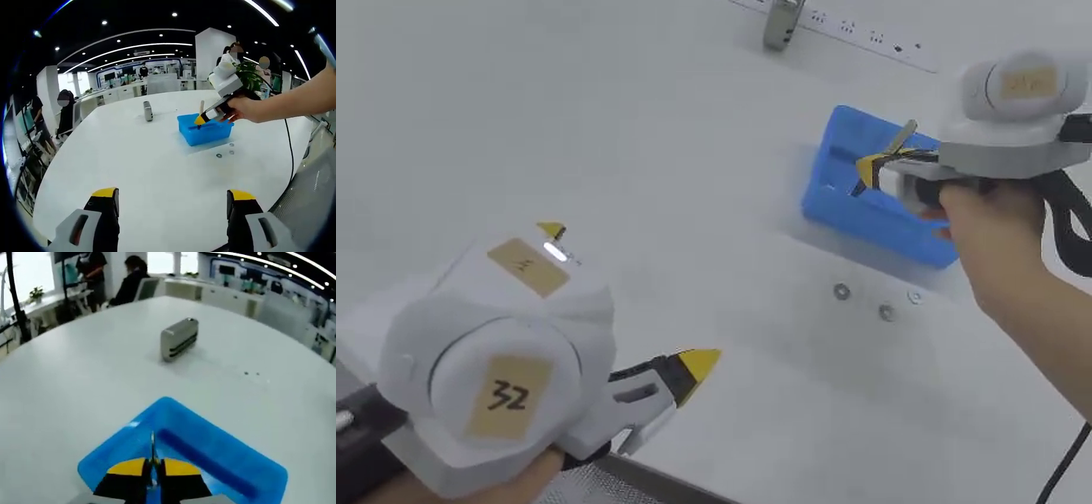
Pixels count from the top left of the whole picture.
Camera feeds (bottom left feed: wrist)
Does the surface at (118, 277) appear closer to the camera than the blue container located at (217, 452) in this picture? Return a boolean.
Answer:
false
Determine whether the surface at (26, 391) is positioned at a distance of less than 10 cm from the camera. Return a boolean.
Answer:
false
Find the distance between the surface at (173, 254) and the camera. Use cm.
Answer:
396.4 cm
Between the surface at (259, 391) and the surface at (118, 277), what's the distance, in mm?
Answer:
3635 mm
